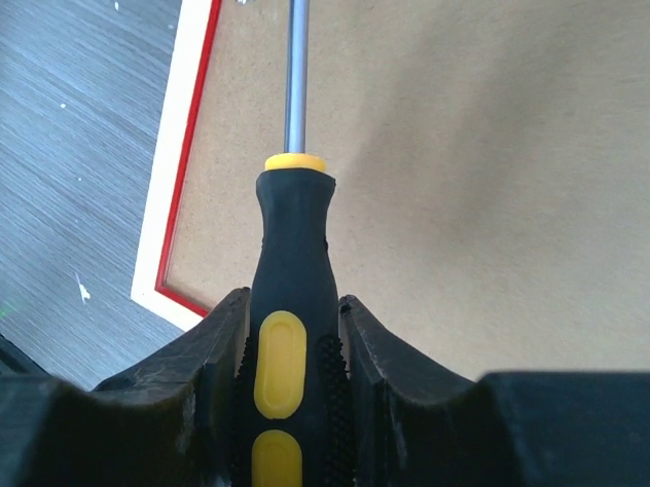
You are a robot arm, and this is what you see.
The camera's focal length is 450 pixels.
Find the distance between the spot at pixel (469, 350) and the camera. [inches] 8.7 in
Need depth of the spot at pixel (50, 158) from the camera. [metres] 0.283 m
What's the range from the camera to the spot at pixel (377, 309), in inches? 9.1 in
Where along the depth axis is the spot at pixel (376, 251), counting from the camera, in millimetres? 223 mm
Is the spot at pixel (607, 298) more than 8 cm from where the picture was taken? Yes
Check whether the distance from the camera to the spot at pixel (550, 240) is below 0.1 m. No
